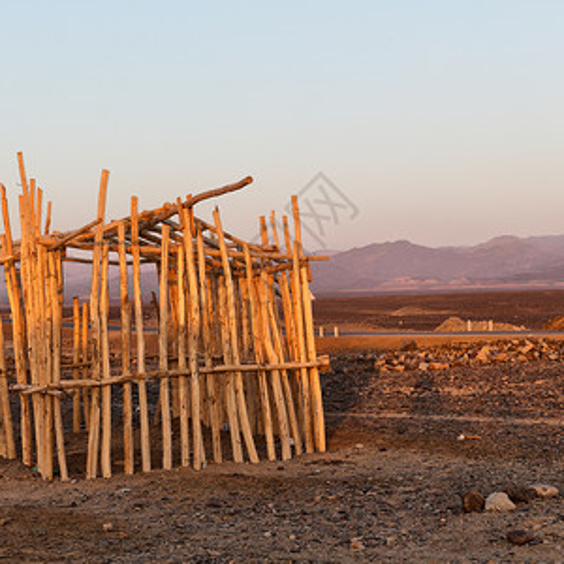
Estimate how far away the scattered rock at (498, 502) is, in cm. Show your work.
Endpoints: (484, 505), (516, 505)
Physical span ≈ 31.4 cm
Apparent span = 516 - 484 = 32 px
Focal length ≈ 920 px
Distance = focal length * physical span / apparent span = 920 * 31.4 / 32 = 902.8 cm
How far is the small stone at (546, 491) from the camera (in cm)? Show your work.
Endpoints: (530, 488), (559, 492)
Physical span ≈ 30.4 cm
Apparent span = sqrt((559 - 530)^2 + (492 - 488)^2) = 29 px
Distance = focal length * physical span / apparent span = 920 * 30.4 / 29 = 964.4 cm
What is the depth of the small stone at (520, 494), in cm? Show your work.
Endpoints: (504, 492), (533, 490)
Physical span ≈ 30.3 cm
Apparent span = sqrt((533 - 504)^2 + (492 - 490)^2) = 29 px
Distance = focal length * physical span / apparent span = 920 * 30.3 / 29 = 961.2 cm
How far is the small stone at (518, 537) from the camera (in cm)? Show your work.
Endpoints: (505, 537), (534, 537)
Physical span ≈ 24.9 cm
Apparent span = 534 - 505 = 29 px
Distance = focal length * physical span / apparent span = 920 * 24.9 / 29 = 789.9 cm
